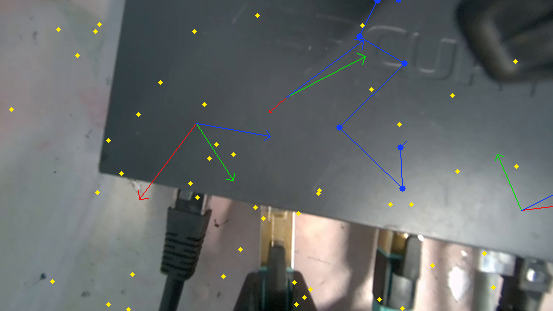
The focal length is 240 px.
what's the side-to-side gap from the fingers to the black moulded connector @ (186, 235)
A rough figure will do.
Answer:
Left 30 mm
